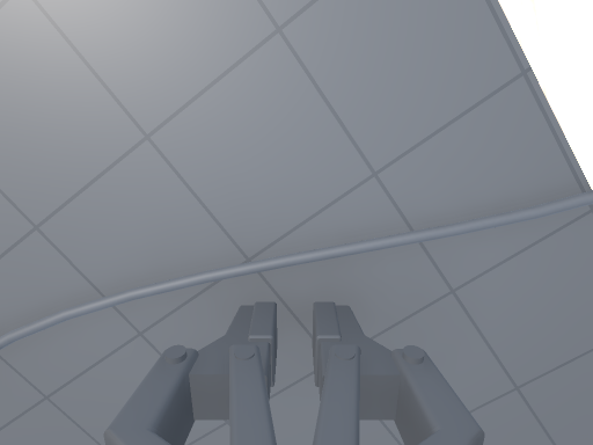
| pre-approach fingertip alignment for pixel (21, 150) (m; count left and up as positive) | 0.073, 0.049 |
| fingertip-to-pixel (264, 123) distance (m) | 0.057 |
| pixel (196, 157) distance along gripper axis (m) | 0.008 |
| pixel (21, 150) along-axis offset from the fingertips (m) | 0.008 |
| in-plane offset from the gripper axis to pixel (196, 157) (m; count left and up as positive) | 0.026, 0.047 |
